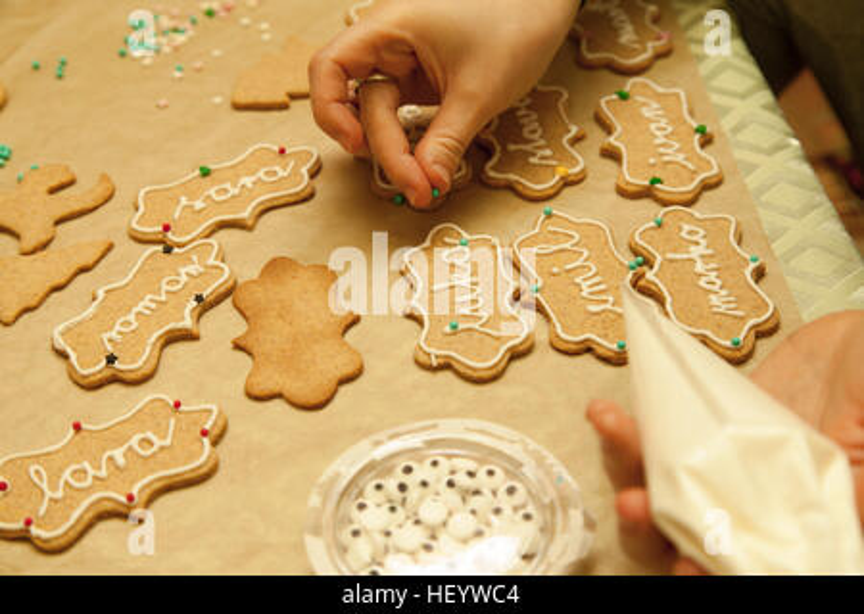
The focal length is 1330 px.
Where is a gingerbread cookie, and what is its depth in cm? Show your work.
Pixel: (225, 194)
Endpoints: (129, 229), (319, 162)
Span in pixels = sqrt((319 - 129)**2 + (229 - 162)**2) = 201 px
Real span ~ 8.4 cm
Distance = focal length * real span / span in pixels = 1330 * 8.4 / 201 = 55.6 cm
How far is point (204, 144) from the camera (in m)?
0.584
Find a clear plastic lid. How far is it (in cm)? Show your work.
Pixel: (448, 505)
Endpoints: (310, 509), (578, 501)
Span in pixels = sqrt((578 - 310)**2 + (509 - 501)**2) = 268 px
Real span ~ 8.9 cm
Distance = focal length * real span / span in pixels = 1330 * 8.9 / 268 = 44.2 cm
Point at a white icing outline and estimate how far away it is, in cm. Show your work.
Pixel: (229, 215)
Endpoints: (133, 229), (319, 158)
Span in pixels = sqrt((319 - 133)**2 + (229 - 158)**2) = 199 px
Real span ~ 8.1 cm
Distance = focal length * real span / span in pixels = 1330 * 8.1 / 199 = 54.1 cm
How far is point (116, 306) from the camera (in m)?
0.514
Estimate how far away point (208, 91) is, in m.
0.611
